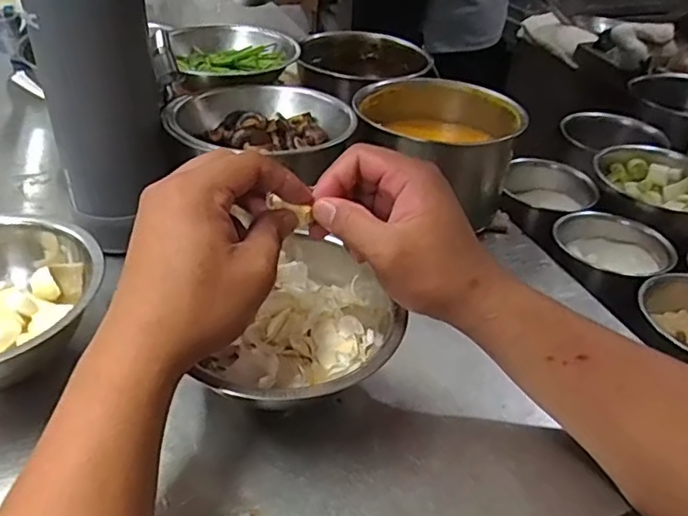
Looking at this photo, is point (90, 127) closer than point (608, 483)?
No

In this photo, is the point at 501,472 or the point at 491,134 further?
the point at 491,134

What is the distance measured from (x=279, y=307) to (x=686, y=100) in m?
0.790

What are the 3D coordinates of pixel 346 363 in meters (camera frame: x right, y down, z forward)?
(0.001, 0.070, 0.391)

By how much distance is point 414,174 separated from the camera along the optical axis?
36.9cm

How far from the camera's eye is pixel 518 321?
14.48 inches

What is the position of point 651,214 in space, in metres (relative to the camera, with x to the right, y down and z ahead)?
(0.334, -0.048, 0.642)

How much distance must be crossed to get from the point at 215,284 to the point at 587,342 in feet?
0.746

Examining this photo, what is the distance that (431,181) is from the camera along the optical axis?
0.370 metres

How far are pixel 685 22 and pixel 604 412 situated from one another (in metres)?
1.724

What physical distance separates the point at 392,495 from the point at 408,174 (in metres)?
0.203

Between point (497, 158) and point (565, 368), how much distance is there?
0.888ft

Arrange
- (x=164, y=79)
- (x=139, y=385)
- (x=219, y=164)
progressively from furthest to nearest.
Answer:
(x=164, y=79) > (x=219, y=164) > (x=139, y=385)

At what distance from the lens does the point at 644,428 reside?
1.133ft

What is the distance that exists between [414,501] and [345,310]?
15.0cm

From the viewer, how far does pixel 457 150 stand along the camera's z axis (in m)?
0.579

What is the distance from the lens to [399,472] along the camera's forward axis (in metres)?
0.387

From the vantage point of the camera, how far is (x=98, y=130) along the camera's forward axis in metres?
0.498

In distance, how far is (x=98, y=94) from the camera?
1.588 feet

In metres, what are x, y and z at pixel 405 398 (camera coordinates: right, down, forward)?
(0.046, 0.104, 0.437)

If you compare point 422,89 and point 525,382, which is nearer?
point 525,382

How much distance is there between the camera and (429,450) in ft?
1.320

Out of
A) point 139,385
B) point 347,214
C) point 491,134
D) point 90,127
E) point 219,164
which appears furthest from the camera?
point 491,134
